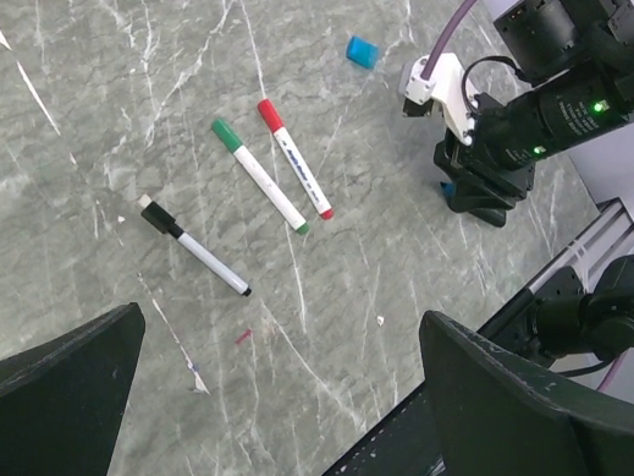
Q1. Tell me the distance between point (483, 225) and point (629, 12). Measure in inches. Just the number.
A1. 10.2

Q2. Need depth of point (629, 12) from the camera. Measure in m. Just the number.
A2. 0.339

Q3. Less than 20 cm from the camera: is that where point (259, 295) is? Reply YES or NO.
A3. NO.

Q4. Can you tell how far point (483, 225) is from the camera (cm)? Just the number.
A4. 55.6

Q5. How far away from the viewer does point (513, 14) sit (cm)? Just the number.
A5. 35.1

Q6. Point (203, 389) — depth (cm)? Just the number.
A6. 35.1

